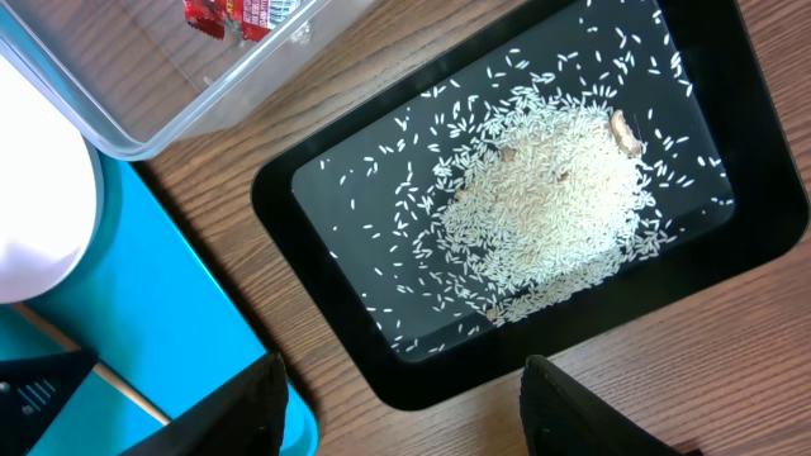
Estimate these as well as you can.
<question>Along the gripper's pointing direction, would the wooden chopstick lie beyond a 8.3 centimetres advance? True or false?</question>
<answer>true</answer>
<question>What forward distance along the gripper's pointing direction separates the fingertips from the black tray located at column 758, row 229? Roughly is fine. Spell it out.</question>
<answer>sixteen centimetres</answer>
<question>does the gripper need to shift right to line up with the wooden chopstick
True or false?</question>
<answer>false</answer>
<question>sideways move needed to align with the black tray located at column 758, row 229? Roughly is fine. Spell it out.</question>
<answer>twenty-two centimetres to the right</answer>
